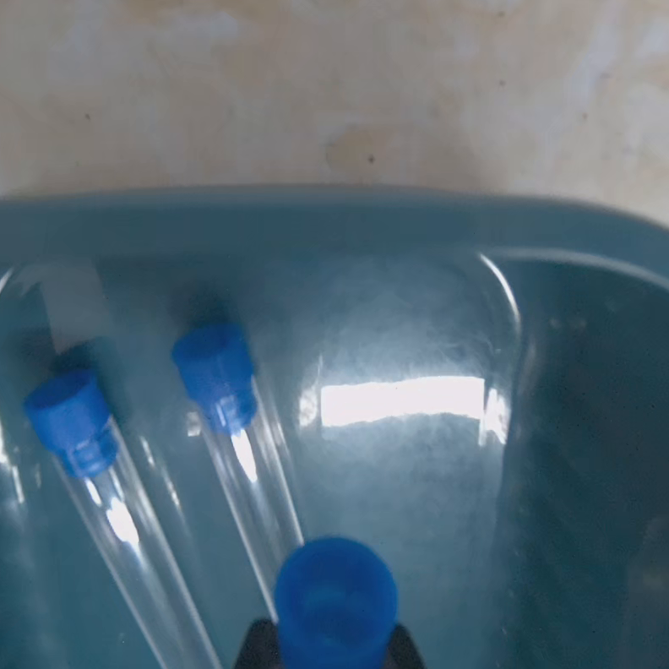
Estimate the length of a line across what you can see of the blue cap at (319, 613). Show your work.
True size ≈ 1.6 cm
Edges: (275, 608), (394, 623)
Size in the image = √((394 − 275)² + (623 − 608)²) = 120 px
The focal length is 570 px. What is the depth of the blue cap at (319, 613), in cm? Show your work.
Distance = focal length × true size ÷ size in the image = 570 × 1.6 ÷ 120 = 7.6 cm
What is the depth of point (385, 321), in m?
0.129
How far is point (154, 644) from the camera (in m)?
0.161
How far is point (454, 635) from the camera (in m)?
0.170
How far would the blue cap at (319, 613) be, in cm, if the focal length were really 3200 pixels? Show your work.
Distance = focal length × true size ÷ size in the image = 3200 × 1.6 ÷ 120 = 42.7 cm
